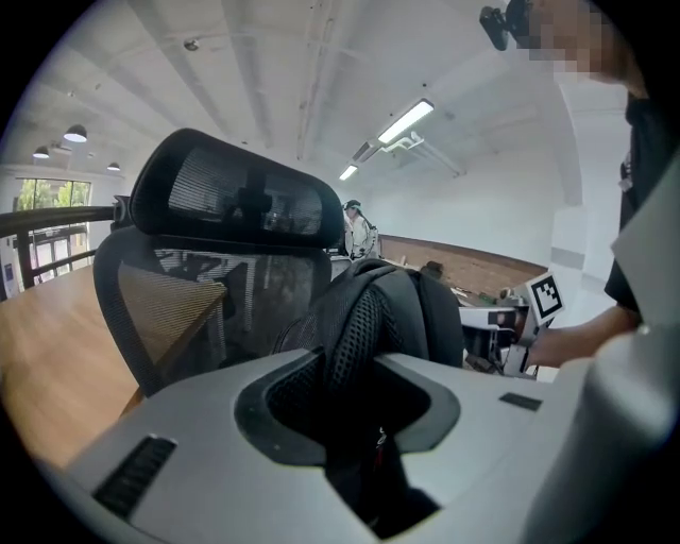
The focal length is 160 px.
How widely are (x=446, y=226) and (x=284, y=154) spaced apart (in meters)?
5.553

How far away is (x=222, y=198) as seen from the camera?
0.659 ft

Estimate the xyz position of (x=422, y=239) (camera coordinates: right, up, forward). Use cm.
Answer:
(179.3, 72.6, 338.6)

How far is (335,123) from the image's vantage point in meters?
2.794

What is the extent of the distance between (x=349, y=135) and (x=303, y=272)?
166.61 inches

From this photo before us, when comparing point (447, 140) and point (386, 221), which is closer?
point (447, 140)

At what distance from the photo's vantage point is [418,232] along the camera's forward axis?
3.529 meters

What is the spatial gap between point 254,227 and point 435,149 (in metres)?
3.085

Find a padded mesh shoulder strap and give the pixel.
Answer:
(356, 325)

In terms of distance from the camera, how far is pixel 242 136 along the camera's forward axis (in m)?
3.580

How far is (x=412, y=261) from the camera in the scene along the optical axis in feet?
11.921

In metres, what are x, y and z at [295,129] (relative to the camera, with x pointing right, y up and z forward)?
(-1.225, 3.686, 3.236)

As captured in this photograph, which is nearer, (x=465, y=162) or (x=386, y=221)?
(x=465, y=162)

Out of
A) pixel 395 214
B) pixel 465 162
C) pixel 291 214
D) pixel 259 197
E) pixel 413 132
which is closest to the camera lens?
pixel 259 197

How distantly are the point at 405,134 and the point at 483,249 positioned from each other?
2.255 meters

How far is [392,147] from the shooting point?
7.619ft

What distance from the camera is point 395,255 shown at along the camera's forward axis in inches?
166.53

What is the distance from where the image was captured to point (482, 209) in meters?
2.062
